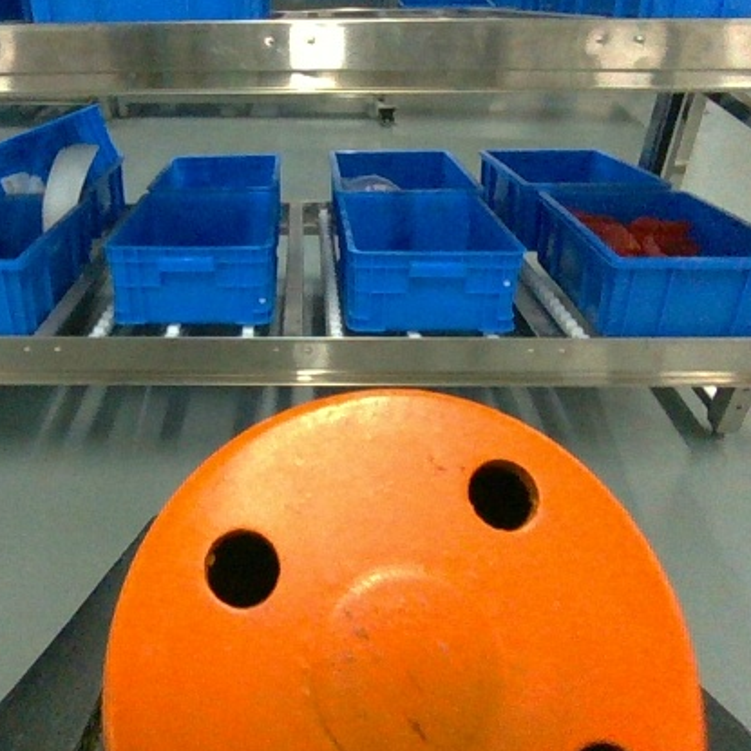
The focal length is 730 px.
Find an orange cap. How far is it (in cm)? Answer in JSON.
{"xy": [406, 587], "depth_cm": 7.2}
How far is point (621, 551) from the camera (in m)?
0.076
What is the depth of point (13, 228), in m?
1.758
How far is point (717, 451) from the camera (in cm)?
158.5
